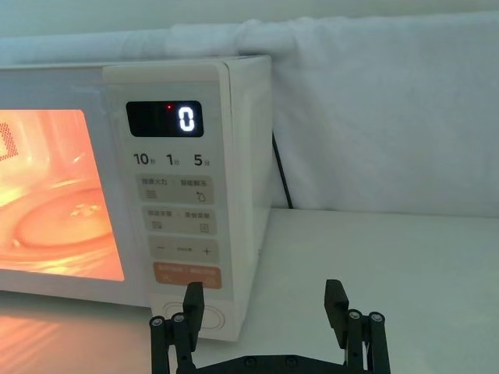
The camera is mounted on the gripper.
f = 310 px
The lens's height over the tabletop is 10 in.
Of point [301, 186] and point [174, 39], point [174, 39] is higher.
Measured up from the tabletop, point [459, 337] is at 0 in.
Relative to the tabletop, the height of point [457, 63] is 9 in.
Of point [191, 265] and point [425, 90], point [191, 265] is lower.
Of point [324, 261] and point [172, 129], point [324, 261] is lower.
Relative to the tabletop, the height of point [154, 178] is 7 in.
